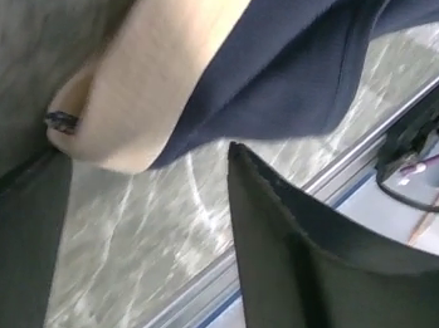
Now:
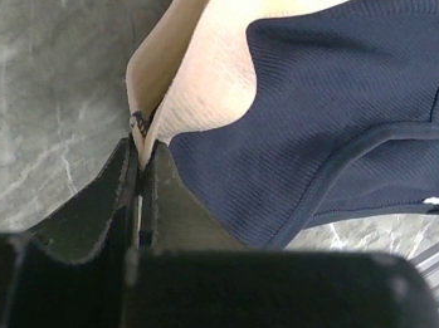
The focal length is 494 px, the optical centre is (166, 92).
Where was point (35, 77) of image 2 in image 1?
out of view
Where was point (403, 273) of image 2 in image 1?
on the gripper
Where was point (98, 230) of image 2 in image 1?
on the gripper
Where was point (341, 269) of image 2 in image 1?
on the gripper
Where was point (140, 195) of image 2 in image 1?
on the gripper
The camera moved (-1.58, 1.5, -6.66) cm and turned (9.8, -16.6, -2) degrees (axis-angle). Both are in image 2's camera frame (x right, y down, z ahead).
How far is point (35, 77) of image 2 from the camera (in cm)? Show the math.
Same point in image 1: out of view, so can't triangulate
Depth by eye ≈ 16.5 cm
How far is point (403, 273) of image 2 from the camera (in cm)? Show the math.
Same point in image 1: it moves with the camera, so can't triangulate
Depth by eye ≈ 3.2 cm
